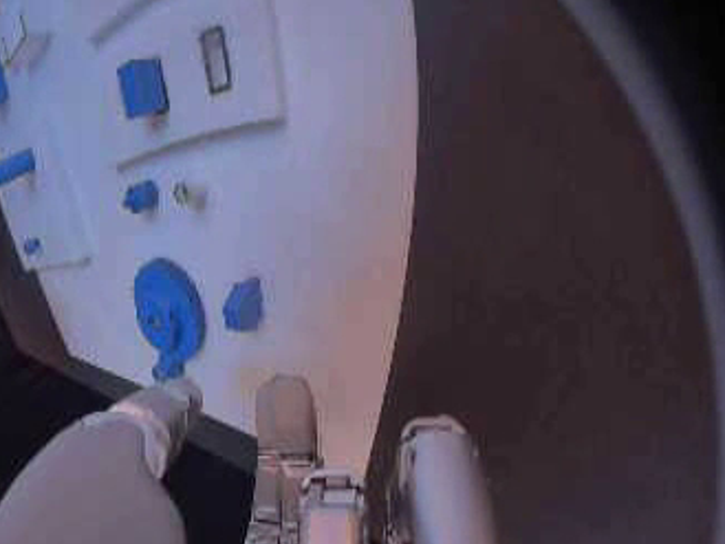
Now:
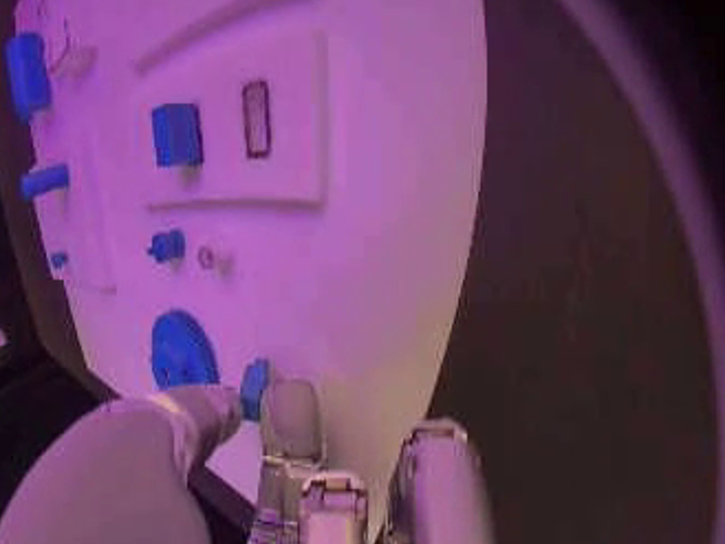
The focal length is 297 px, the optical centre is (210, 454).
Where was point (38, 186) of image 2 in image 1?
[4, 175]
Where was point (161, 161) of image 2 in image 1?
[130, 115]
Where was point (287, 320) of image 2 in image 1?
[264, 235]
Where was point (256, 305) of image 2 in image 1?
[233, 229]
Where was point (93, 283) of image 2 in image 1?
[67, 259]
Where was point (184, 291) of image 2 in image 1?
[161, 238]
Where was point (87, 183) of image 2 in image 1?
[53, 162]
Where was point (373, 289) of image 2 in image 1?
[338, 186]
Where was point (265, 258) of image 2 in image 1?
[236, 183]
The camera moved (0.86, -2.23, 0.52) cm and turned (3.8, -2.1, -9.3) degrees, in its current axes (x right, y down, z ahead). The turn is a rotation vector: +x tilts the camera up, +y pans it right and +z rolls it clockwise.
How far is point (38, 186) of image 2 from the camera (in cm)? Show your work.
In image 1: (4, 175)
Lens distortion: too large to triangulate
Depth by eye ≈ 17.2 cm
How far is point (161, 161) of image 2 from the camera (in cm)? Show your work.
In image 1: (130, 115)
Lens distortion: too large to triangulate
Depth by eye ≈ 10.4 cm
